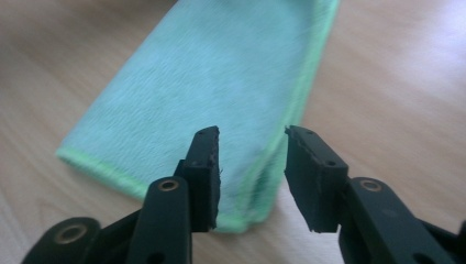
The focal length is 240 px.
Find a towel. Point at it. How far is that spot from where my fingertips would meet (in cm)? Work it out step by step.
Where the fingertips would meet: at (251, 145), depth ≈ 11.2 cm
Towel: at (219, 69), depth ≈ 17.6 cm
Forward = object depth - fingertip depth = 17.6 - 11.2 = 6.4 cm
Right of the fingertips ≈ -1.9 cm
Down from the fingertips ≈ -5.2 cm
Total distance = sqrt(forward^2 + right^2 + down^2) = sqrt(6.4^2 + (-1.9)^2 + (-5.2)^2) = 8.5 cm
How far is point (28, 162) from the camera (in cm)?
14.6
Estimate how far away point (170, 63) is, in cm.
17.9
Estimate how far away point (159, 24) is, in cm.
19.8
